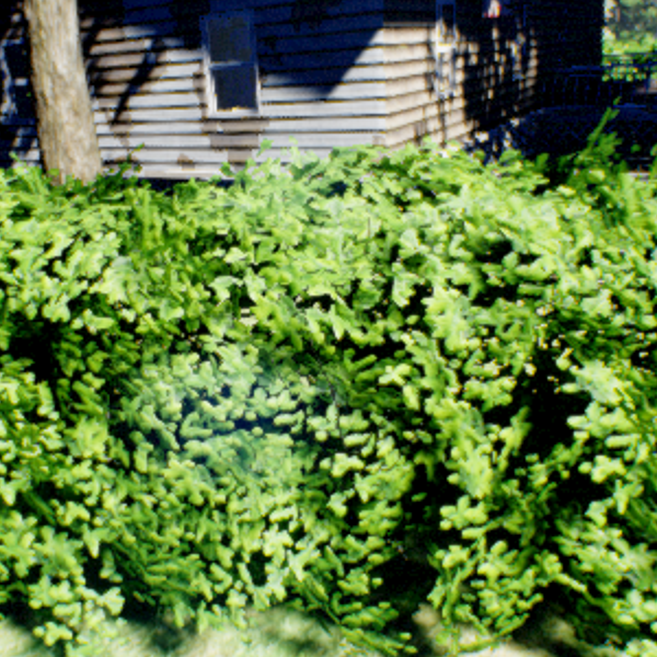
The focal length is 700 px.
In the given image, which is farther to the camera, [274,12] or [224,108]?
[224,108]

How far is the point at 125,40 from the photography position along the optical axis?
11.5 m

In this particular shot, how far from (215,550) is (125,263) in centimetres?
134

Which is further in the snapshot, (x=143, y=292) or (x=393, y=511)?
(x=393, y=511)

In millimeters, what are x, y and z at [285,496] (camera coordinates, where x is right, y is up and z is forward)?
(-202, -722, 3115)

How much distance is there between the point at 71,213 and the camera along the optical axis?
137 inches

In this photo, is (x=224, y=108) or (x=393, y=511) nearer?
(x=393, y=511)

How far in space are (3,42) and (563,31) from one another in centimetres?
1529

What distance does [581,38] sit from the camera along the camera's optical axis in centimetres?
2242

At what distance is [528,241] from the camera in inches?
105

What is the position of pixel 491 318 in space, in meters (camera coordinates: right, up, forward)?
(0.62, 0.05, 2.79)

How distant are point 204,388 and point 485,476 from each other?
1.22m

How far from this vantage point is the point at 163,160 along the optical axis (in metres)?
12.0

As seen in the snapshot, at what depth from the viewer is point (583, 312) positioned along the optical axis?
2.75 m

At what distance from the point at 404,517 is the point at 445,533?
1.25 m

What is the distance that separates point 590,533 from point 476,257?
1.28m

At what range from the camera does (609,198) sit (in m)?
2.70

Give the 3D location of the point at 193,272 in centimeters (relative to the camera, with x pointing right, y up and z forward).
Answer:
(-59, 25, 296)

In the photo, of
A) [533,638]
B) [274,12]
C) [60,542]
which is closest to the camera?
[60,542]

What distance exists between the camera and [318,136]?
413 inches

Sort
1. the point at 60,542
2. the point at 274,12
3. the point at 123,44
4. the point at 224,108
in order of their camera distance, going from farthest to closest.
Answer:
the point at 224,108
the point at 123,44
the point at 274,12
the point at 60,542

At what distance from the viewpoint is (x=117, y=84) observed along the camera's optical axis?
11880 mm

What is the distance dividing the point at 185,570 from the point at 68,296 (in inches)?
51.0
